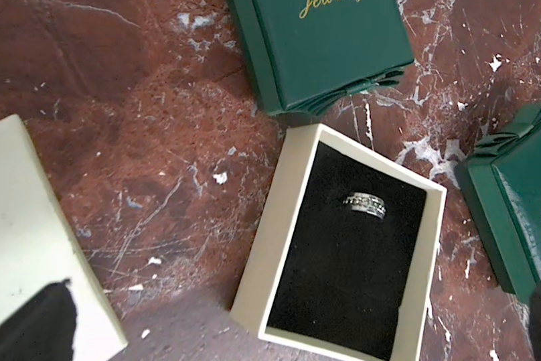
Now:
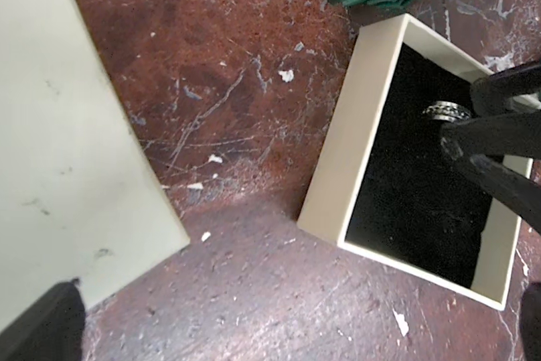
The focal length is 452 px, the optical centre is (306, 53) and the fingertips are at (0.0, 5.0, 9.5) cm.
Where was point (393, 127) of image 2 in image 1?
[315, 219]
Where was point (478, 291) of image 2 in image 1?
out of view
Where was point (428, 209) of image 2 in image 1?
[348, 292]
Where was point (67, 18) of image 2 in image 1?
[21, 157]
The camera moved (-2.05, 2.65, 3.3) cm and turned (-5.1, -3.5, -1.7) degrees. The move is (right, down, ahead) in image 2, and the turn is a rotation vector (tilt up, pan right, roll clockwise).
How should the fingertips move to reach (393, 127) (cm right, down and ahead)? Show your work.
In image 1: (315, 219)
Lens distortion: small
With the camera's turn undone = (315, 219) rotated by (5.1, 3.5, 1.7) degrees = (338, 176)
Disparity in x = 338 - 393 = -55 px
Pixels from centre = 338 - 306 = 32 px
Depth = (focal length · move right - pixels from centre · move ahead) / disparity = (452 · (-2.05) - 32 · 3.3) / (-55) = (-926.6 - 105.6) / (-55) = -1032.2 / (-55) = 18.8 cm
Right of the camera ≈ 3.6 cm
Down from the camera ≈ 2.9 cm
From the fingertips = (right, down, depth) - fingertips = (3.6, 2.9, 18.8) - (0.0, 5.0, 9.5) = (3.6, -2.1, 9.3) cm
If I closed now, would that point be between the fingertips? no
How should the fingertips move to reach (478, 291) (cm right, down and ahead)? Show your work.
In image 1: out of view, so can't triangulate
Depth ≈ 19.3 cm
Right of the camera ≈ 7.4 cm
Down from the camera ≈ 9.5 cm
From the fingertips = (right, down, depth) - fingertips = (7.4, 9.5, 19.3) - (0.0, 5.0, 9.5) = (7.4, 4.5, 9.8) cm
If I closed now, would that point be between the fingertips? no
